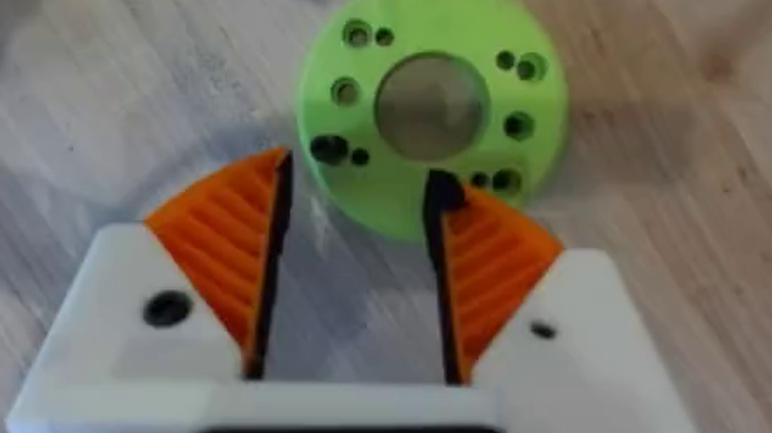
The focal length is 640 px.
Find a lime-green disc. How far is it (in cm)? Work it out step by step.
Position in the image: (434, 88)
Edges: (301, 144), (557, 56)
Apparent size = sqrt((557 - 301)^2 + (144 - 56)^2) = 271 px
Actual size: about 8.9 cm
Distance = focal length * actual size / apparent size = 640 * 8.9 / 271 = 21.0 cm
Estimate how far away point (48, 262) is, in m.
0.232
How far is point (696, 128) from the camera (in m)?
0.223
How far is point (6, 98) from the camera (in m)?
0.230
